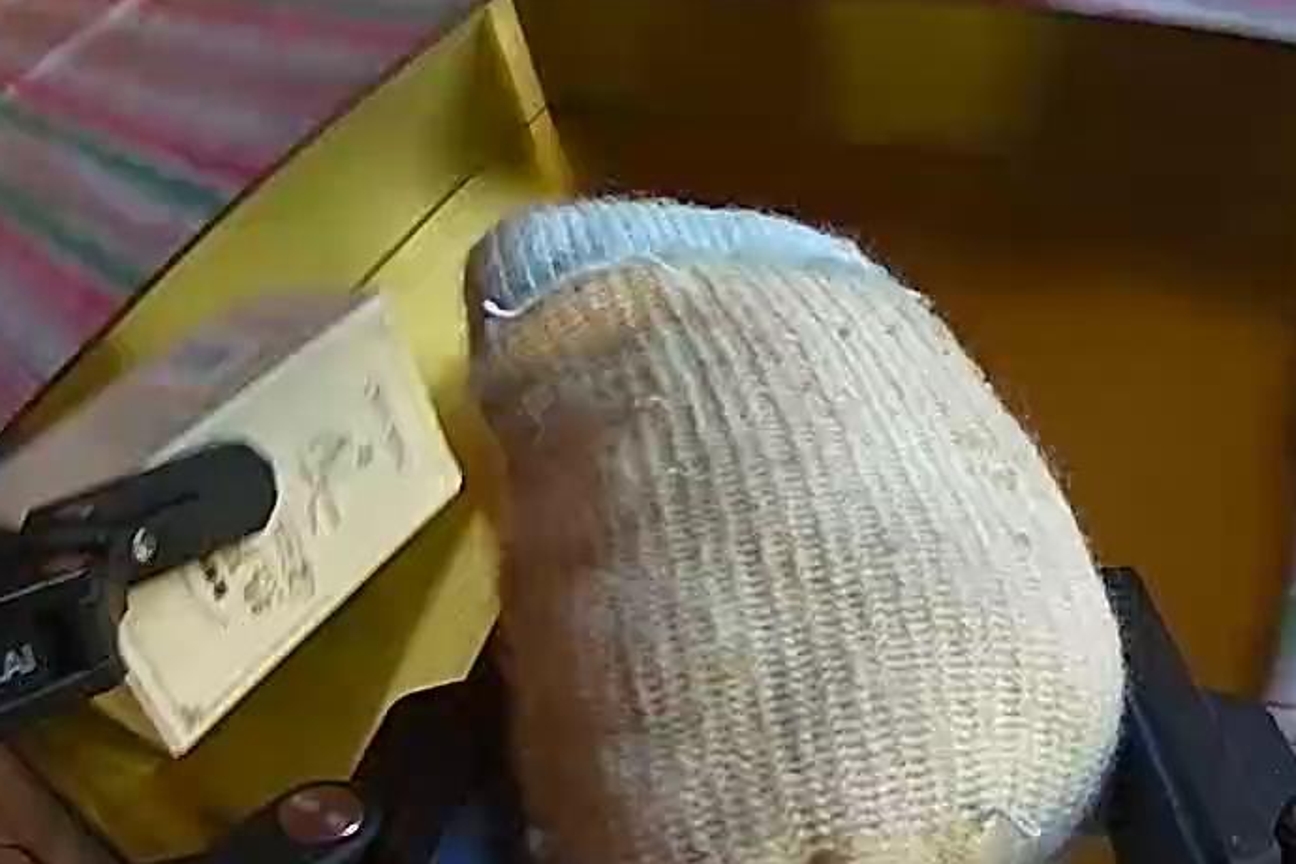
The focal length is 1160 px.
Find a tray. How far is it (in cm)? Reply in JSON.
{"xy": [1116, 205], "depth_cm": 31.2}
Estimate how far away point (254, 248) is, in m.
0.299
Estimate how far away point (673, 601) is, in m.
0.082
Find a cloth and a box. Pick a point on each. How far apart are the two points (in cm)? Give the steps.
Cloth: pixel (814, 656), depth ≈ 7.9 cm
Box: pixel (314, 384), depth ≈ 21.4 cm
Gap in the image plane ≈ 10.0 cm
Depth gap = 21.4 − 7.9 = 13.5 cm
Straight-line distance = √(gap in the image plane² + depth gap²) = √(10.0² + 13.5²) = 16.8 cm
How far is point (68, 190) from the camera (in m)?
0.429
